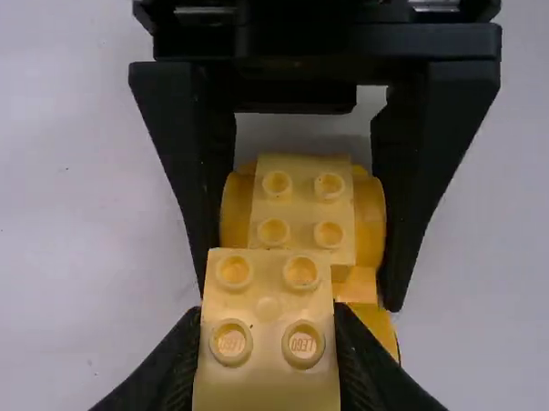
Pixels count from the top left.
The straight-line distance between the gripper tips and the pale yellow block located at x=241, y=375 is 1.9 cm.
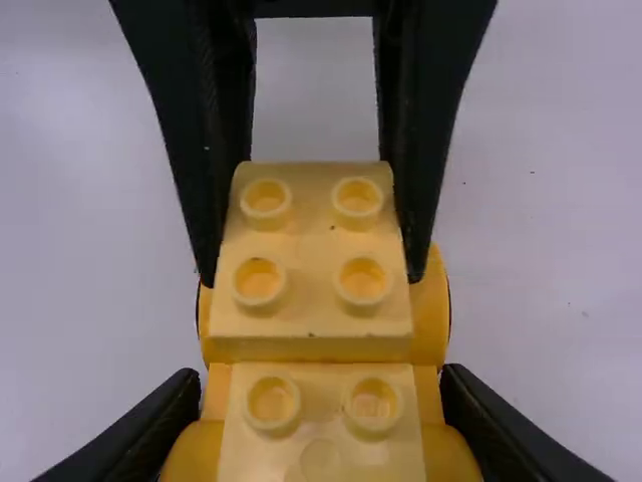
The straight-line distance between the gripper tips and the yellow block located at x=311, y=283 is 4.1 cm.
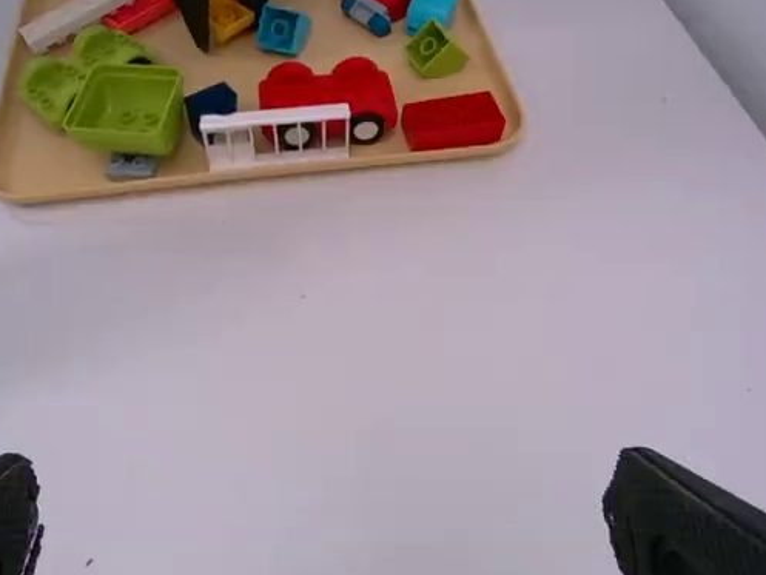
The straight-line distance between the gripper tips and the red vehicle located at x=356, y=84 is 36.7 cm.
